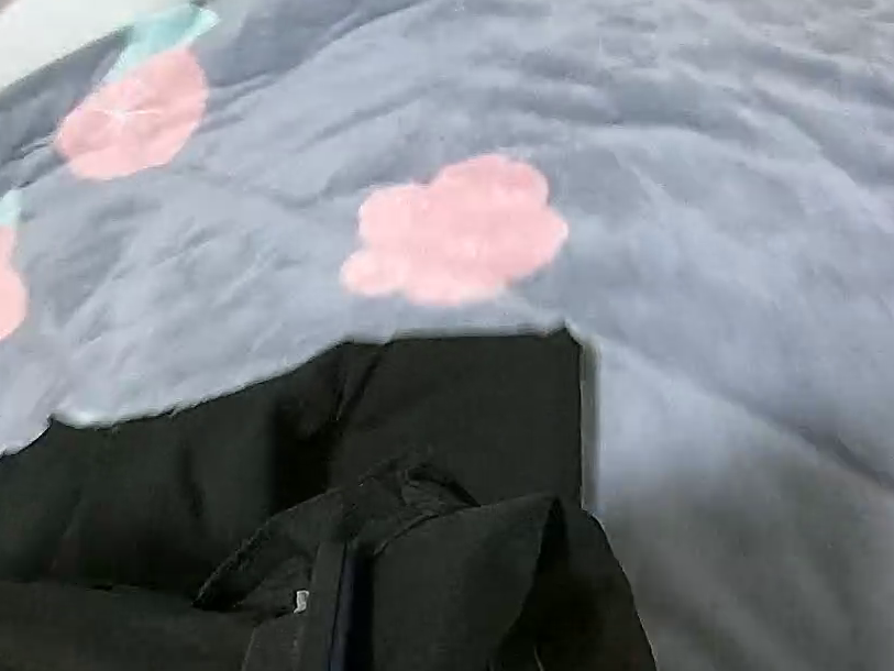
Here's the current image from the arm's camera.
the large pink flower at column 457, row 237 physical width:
6 inches
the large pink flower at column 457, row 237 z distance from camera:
17 inches
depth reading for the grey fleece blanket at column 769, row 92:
14 inches
